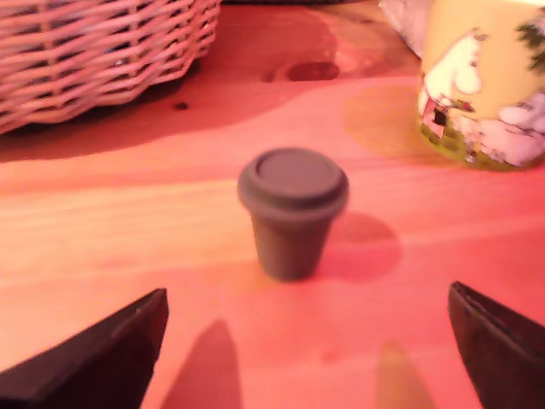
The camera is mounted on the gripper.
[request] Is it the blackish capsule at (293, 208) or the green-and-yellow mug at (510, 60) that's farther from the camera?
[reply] green-and-yellow mug
